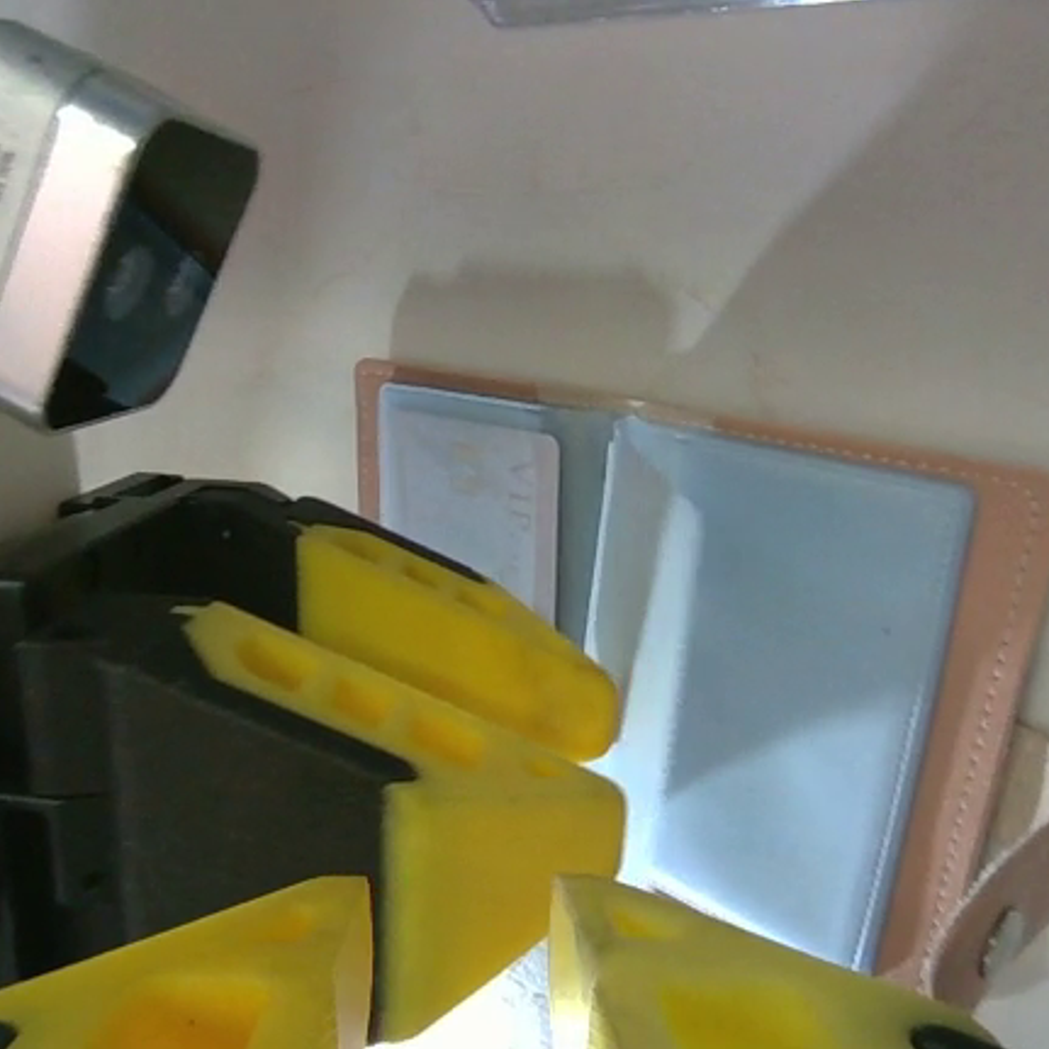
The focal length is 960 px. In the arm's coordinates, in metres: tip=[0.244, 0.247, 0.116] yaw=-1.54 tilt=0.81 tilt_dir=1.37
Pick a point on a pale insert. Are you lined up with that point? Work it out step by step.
Pale insert: at (466, 497)
Spot straight below the gripper: (882, 660)
Error right in the image ≈ -0.096 m
Error up in the image ≈ 0.013 m
Image right, in the arm's axes = (cos(yaw), sin(yaw)) = (cos(-1.54), sin(-1.54)) = (0.031, -1.000)
Image up, in the arm's axes = (-sin(yaw), cos(yaw)) = (1.000, 0.031)
Move = error right * image right + error up * image up = -0.096 * (0.031, -1.000) + 0.013 * (1.000, 0.031) = (0.010, 0.096) m
New position = tip + move = (0.244, 0.247) + (0.010, 0.096) = (0.254, 0.343) m
Length of the move = sqrt(0.010^2 + 0.096^2) = 0.097 m
Lined up (within 0.02 m)? 0.097 >= 0.02, so no
